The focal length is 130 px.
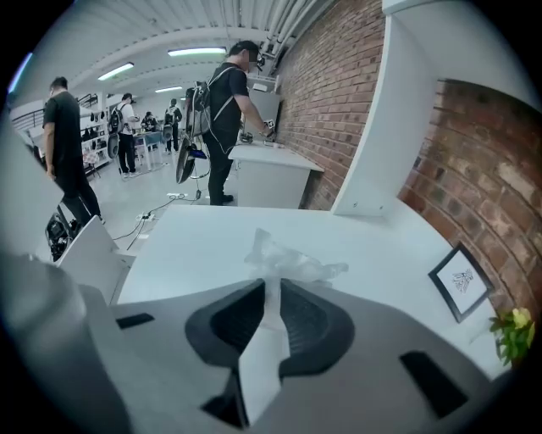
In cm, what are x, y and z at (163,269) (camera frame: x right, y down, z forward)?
(-13.5, 6.3, 12.1)

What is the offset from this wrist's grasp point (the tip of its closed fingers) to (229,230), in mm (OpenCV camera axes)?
(-64, -32, 91)

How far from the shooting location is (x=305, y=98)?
38.78 inches

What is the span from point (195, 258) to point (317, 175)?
92.8 cm

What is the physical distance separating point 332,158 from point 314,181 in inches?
9.23

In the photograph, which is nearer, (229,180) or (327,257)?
(327,257)

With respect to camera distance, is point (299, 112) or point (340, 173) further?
point (299, 112)

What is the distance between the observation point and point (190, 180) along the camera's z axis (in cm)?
198.5

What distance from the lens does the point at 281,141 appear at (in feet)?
5.64

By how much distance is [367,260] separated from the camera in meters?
0.20

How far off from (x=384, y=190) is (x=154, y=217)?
6.288 ft

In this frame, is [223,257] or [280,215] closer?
[223,257]

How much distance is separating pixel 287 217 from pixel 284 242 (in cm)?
6.9

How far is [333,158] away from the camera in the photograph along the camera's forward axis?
70.9 cm

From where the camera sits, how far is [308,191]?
39.73 inches

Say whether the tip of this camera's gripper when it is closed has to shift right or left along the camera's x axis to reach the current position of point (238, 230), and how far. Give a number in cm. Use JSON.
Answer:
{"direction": "left", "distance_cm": 5.0}

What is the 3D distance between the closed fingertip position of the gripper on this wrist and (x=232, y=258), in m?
0.07

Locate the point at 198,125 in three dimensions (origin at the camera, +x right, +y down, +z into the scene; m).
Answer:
(-0.600, -0.734, 0.806)

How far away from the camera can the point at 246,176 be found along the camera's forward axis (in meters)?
0.76

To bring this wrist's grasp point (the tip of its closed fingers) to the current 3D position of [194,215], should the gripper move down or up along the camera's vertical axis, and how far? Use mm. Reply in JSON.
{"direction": "up", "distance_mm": 55}

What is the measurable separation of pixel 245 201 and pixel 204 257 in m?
0.74

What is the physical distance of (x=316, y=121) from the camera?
856 millimetres

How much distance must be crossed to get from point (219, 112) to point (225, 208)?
100.5 cm

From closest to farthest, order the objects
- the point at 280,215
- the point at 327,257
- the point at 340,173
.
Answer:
1. the point at 327,257
2. the point at 280,215
3. the point at 340,173

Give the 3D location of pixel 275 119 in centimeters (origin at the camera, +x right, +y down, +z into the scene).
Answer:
(2.9, -159.1, 178.8)

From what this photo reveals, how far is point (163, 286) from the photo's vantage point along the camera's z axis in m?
0.11

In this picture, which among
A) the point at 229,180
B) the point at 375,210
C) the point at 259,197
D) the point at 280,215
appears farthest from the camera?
the point at 229,180
